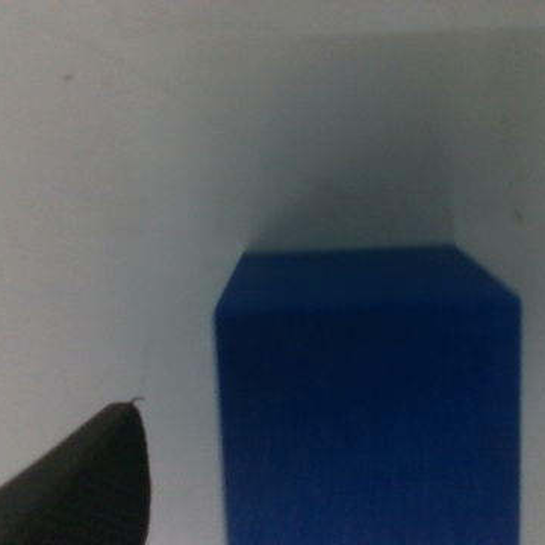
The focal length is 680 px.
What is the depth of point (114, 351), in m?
0.16
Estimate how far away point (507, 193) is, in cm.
15.9
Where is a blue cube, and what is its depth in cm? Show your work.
Pixel: (368, 395)
Edges: (218, 395), (520, 395)
Apparent size = 520 - 218 = 302 px
Physical size ≈ 5.4 cm
Depth = focal length · physical size / apparent size = 680 · 5.4 / 302 = 12.2 cm
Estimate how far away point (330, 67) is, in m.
0.15
